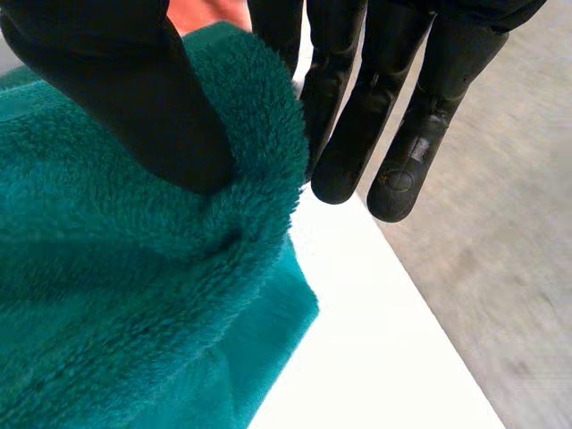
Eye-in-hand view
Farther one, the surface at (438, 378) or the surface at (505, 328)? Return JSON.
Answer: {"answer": "surface at (505, 328)"}
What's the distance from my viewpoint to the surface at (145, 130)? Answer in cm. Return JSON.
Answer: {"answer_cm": 6.7}
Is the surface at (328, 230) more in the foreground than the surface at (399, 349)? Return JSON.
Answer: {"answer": false}
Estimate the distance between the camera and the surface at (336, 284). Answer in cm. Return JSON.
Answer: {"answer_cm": 44.6}
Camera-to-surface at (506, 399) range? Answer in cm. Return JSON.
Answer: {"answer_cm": 56.3}
